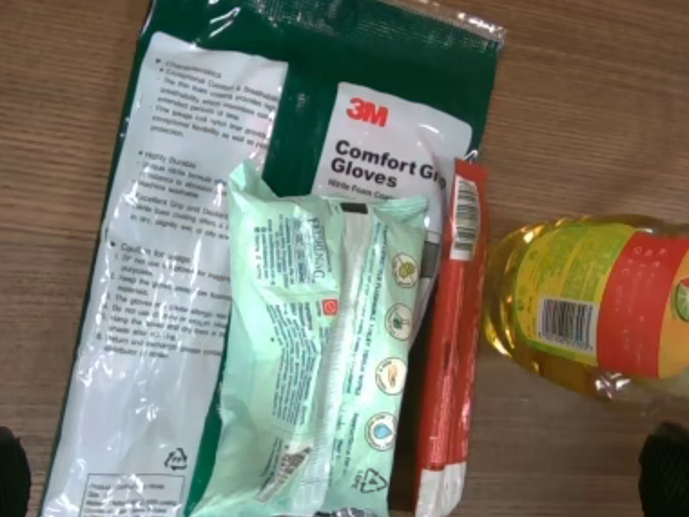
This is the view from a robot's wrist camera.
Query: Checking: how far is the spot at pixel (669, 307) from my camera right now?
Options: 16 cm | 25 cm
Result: 16 cm
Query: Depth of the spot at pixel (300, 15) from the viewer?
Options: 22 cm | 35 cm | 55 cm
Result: 22 cm
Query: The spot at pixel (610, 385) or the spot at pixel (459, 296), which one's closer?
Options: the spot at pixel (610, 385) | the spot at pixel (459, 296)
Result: the spot at pixel (610, 385)
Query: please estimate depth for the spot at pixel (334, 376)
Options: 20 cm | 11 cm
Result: 20 cm
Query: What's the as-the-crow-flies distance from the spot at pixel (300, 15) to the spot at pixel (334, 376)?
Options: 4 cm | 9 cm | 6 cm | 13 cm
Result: 13 cm
